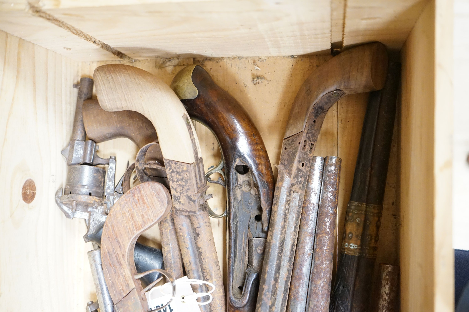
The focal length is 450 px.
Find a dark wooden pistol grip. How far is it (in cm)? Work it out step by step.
Pixel: (117, 125)
Edge pixels: (83, 116), (156, 135)
Span in pixels = sqrt((156 - 83)^2 + (135 - 116)^2) = 75 px
Actual span: about 8.8 cm
Distance from the camera = focal length * actual span / span in pixels = 450 * 8.8 / 75 = 52.8 cm
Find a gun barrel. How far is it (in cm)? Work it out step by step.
Pixel: (79, 108)
Edge pixels: (76, 140), (86, 78)
Span in pixels = sqrt((86 - 76)^2 + (140 - 78)^2) = 63 px
Actual span: about 7.7 cm
Distance from the camera = focal length * actual span / span in pixels = 450 * 7.7 / 63 = 55.0 cm
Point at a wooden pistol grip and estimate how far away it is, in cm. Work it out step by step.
Pixel: (227, 128)
Edge pixels: (185, 68), (268, 222)
Span in pixels = sqrt((268 - 185)^2 + (222 - 68)^2) = 175 px
Actual span: about 19.2 cm
Distance from the camera = focal length * actual span / span in pixels = 450 * 19.2 / 175 = 49.4 cm
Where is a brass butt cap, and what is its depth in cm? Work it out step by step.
Pixel: (185, 84)
Edge pixels: (184, 99), (185, 67)
Span in pixels = sqrt((185 - 184)^2 + (99 - 67)^2) = 32 px
Actual span: about 3.5 cm
Distance from the camera = focal length * actual span / span in pixels = 450 * 3.5 / 32 = 49.2 cm
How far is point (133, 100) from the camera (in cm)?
46.3
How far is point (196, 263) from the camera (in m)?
0.480
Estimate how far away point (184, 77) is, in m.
0.489
